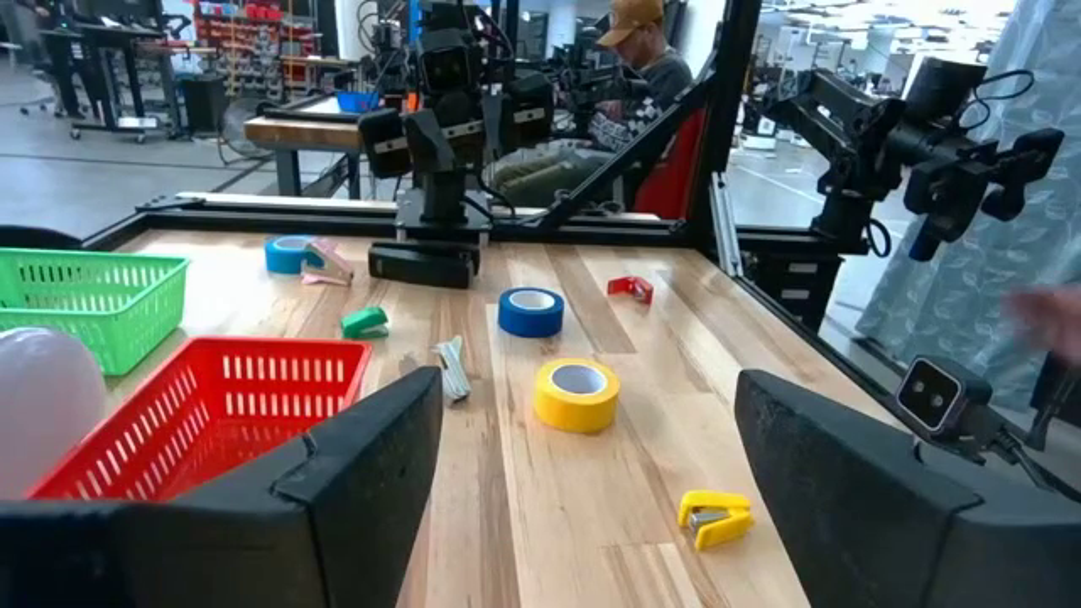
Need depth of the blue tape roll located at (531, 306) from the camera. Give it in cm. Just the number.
52.3
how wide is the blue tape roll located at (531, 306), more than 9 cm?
No
